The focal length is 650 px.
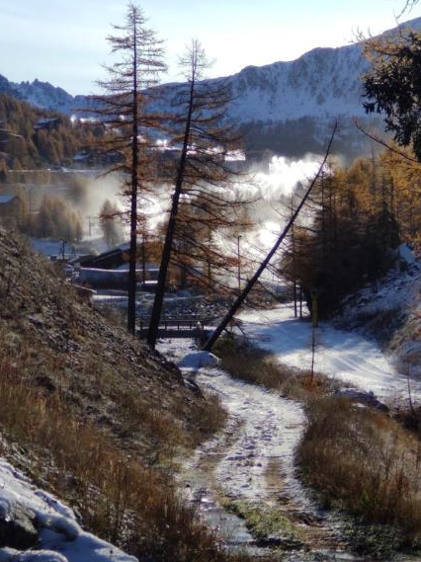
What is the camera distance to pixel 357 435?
45.7ft

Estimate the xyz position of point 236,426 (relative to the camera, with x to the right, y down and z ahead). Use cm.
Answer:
(65, 360, 1634)

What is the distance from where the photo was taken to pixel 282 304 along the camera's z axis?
227 ft

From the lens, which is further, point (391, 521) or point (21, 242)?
point (21, 242)

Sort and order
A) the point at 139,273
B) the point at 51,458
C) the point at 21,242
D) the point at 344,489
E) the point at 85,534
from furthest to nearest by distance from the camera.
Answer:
the point at 139,273, the point at 21,242, the point at 344,489, the point at 51,458, the point at 85,534

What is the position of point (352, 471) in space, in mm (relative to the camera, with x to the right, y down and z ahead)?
(2201, 2954, 10296)

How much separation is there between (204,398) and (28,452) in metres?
11.5

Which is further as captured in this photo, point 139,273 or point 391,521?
point 139,273

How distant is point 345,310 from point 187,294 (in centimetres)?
1651

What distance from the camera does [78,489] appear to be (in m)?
6.76

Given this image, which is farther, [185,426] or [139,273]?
[139,273]

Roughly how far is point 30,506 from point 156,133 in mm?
18358

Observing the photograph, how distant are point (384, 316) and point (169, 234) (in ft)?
96.9

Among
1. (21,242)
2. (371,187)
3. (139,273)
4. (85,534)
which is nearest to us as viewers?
(85,534)

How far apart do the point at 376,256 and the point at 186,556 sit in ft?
169

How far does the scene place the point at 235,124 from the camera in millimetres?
20576

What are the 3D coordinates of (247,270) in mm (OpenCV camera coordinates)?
(1363, -417, 23943)

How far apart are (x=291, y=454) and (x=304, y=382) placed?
14.5m

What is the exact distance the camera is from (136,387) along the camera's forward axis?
582 inches

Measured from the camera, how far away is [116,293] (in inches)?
2304

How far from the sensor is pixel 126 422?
12.0 metres

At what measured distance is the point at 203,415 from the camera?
15.9m

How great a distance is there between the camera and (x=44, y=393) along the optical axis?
418 inches
